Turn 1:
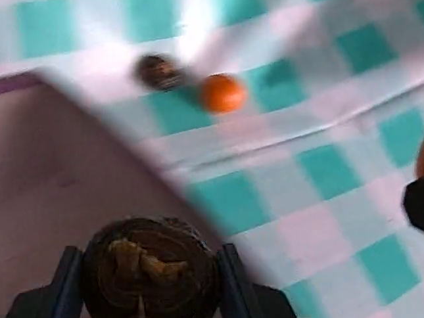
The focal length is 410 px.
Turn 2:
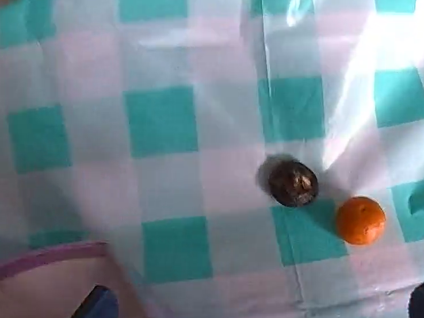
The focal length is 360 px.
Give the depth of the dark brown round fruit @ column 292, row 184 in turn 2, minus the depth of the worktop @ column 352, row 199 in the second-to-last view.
-5.2 centimeters
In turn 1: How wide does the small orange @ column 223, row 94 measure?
4.8 centimeters
